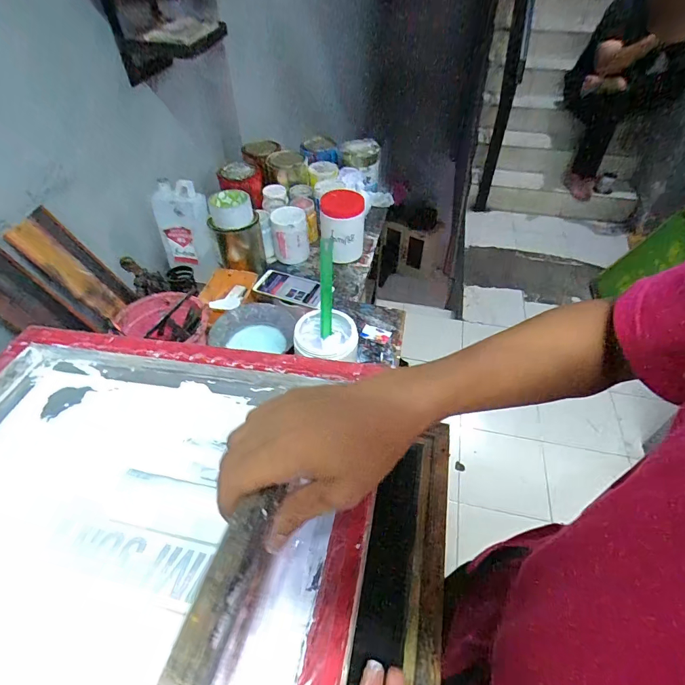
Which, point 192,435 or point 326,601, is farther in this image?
point 192,435

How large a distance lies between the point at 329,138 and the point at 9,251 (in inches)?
33.94

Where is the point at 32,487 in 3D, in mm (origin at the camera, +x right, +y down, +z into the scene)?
(-319, 149, 414)

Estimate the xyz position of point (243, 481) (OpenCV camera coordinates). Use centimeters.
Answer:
(-5.8, 8.2, 23.5)

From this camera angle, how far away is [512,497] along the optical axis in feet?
5.12

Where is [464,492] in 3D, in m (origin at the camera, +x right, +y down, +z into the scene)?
(0.465, 0.571, 1.525)

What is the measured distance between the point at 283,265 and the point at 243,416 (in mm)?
592

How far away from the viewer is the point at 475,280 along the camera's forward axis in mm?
2792

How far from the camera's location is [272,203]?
1.00m

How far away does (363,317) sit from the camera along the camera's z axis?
2.797ft

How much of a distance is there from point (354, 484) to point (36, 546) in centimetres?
33.6

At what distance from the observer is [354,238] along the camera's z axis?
93.8cm

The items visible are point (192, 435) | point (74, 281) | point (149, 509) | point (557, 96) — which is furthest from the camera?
point (557, 96)

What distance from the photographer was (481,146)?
2.33 m

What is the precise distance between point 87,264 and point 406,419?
0.69 m

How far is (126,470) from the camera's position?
1.387 feet

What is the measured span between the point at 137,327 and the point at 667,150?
2329 millimetres

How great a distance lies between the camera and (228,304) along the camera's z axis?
33.43 inches

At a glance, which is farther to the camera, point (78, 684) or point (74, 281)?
point (74, 281)

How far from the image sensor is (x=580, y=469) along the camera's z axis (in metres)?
1.50

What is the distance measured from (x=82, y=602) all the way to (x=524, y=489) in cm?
156.1

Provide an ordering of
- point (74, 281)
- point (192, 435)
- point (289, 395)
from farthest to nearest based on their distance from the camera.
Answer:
point (74, 281), point (192, 435), point (289, 395)
